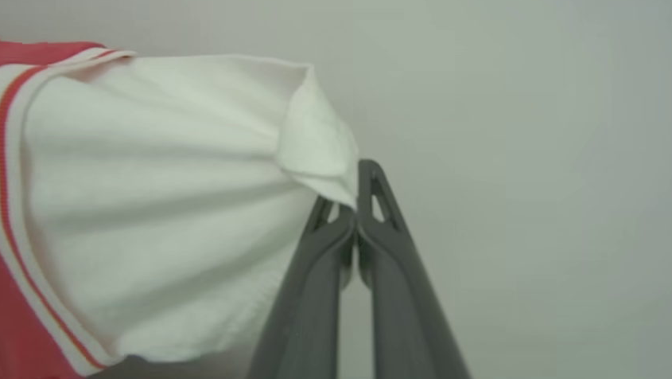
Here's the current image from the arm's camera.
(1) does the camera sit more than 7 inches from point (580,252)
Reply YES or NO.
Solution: YES
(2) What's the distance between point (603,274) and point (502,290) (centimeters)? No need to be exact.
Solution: about 9 centimeters
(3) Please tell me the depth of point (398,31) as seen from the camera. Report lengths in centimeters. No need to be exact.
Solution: about 22 centimeters
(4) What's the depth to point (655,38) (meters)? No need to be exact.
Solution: about 0.22 meters
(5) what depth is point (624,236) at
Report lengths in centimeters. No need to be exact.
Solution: about 30 centimeters
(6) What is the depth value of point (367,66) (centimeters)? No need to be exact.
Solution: about 23 centimeters
